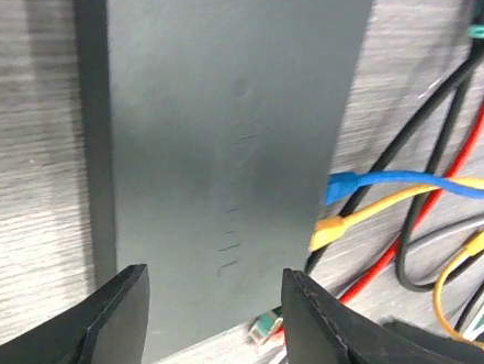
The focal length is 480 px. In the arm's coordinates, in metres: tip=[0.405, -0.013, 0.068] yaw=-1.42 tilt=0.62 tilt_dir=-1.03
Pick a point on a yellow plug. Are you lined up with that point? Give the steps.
Yellow plug: pixel (329, 227)
Going straight down, the gripper lands at: (167, 224)
Gap right in the image: about 0.099 m
Gap up in the image: about -0.050 m
Image right, in the arm's axes = (cos(yaw), sin(yaw)) = (cos(-1.42), sin(-1.42)) = (0.150, -0.989)
Image up, in the arm's axes = (-sin(yaw), cos(yaw)) = (0.989, 0.150)
Move = gap right * image right + gap up * image up = 0.099 * (0.150, -0.989) + (-0.050) * (0.989, 0.150) = (-0.035, -0.105) m
Target = tip + move = (0.405, -0.013) + (-0.035, -0.105) = (0.370, -0.118) m
Distance to move = sqrt((-0.035)^2 + (-0.105)^2) = 0.111 m
Lined up (within 0.02 m)? 0.111 >= 0.02, so no
